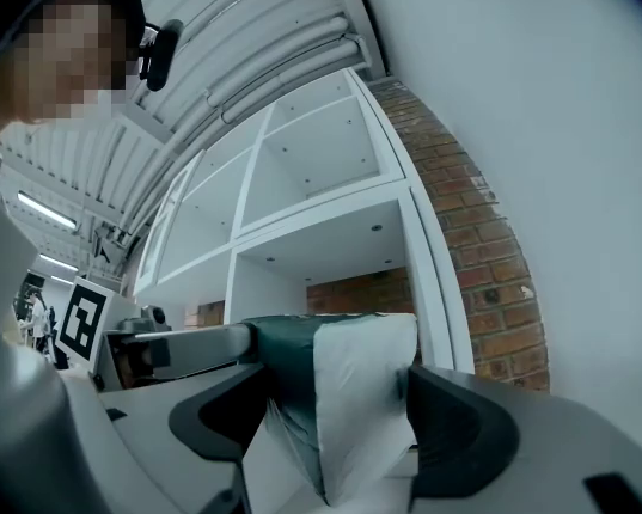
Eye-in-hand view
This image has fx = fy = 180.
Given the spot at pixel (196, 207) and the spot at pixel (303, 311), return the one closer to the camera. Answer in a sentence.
I'd say the spot at pixel (303, 311).

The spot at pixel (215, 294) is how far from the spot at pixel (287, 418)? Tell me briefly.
About 0.560m apart.

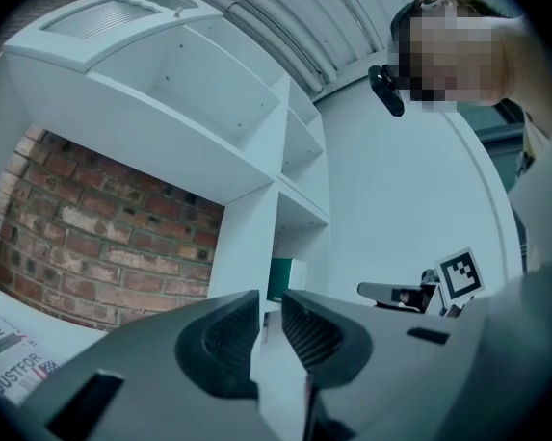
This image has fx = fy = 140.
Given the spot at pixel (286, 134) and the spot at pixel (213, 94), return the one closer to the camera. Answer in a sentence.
I'd say the spot at pixel (213, 94).

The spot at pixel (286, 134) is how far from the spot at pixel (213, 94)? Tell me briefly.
About 0.296m apart.

